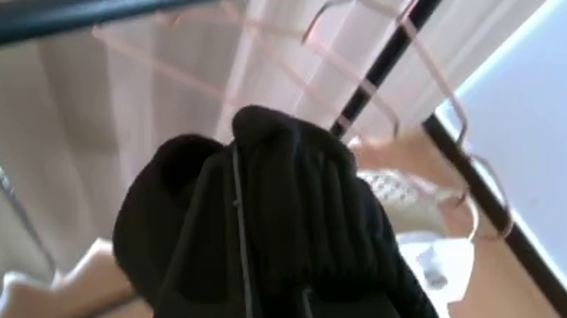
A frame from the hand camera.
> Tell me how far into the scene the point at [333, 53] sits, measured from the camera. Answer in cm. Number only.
107.9
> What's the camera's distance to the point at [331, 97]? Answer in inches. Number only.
49.8
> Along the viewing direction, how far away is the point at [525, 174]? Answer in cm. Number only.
166.4
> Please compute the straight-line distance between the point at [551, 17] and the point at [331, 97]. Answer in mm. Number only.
683
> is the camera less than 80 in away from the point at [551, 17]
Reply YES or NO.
YES
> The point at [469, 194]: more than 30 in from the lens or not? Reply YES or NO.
YES
